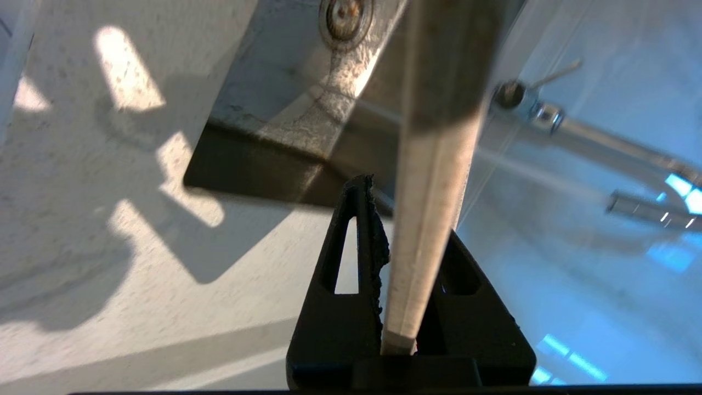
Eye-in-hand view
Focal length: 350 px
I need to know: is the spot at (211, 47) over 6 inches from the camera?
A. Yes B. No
A
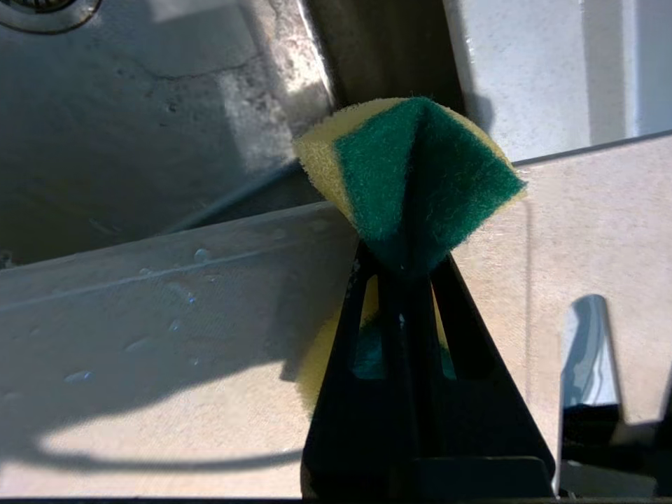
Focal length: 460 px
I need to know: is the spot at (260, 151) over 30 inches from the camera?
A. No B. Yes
A
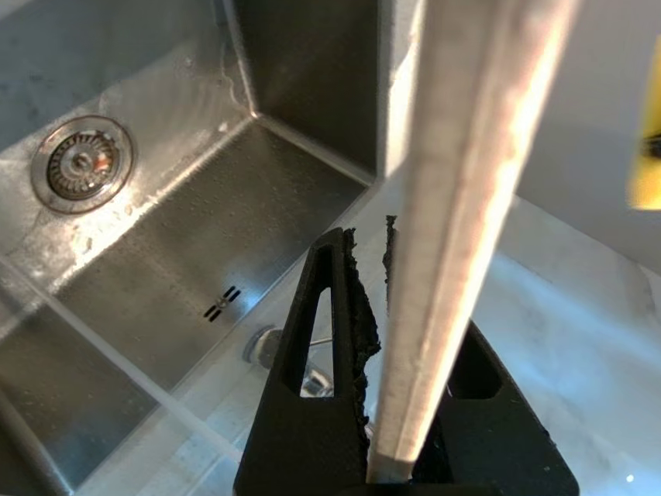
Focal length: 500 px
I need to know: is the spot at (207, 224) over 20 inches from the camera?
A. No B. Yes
B
